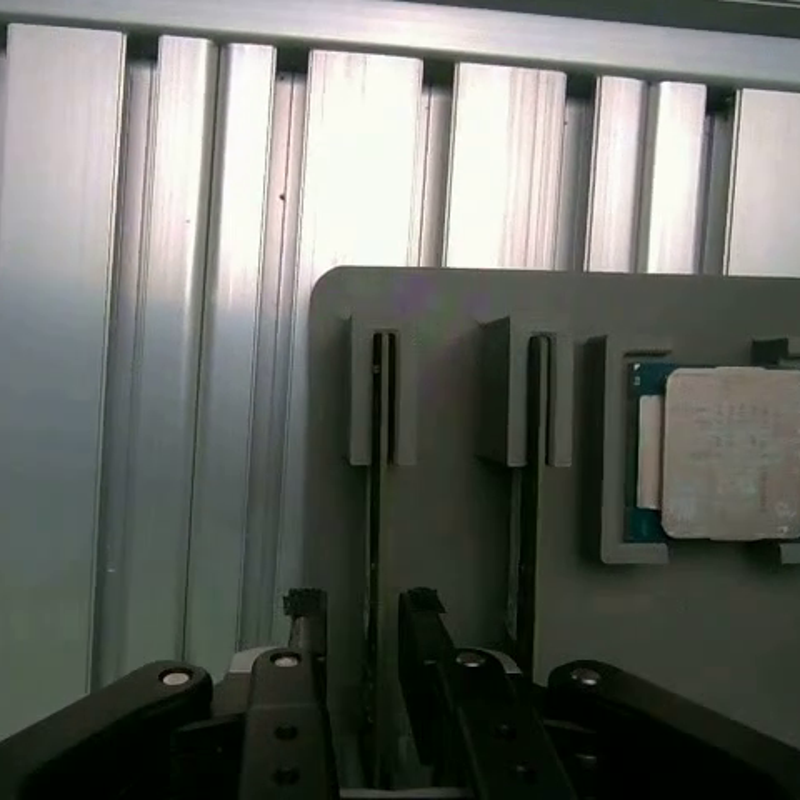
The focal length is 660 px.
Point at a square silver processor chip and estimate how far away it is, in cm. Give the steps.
Pixel: (742, 425)
Opposite edges: (740, 539), (746, 367)
Apparent size = sqrt((746 - 740)^2 + (539 - 367)^2) = 172 px
True size ≈ 4.3 cm
Distance from the camera = focal length * true size / apparent size = 660 * 4.3 / 172 = 16.5 cm
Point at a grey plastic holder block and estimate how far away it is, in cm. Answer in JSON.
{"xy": [747, 629], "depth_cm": 17.7}
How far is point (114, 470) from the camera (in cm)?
17.6
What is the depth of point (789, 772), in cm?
7.5
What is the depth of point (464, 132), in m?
0.18
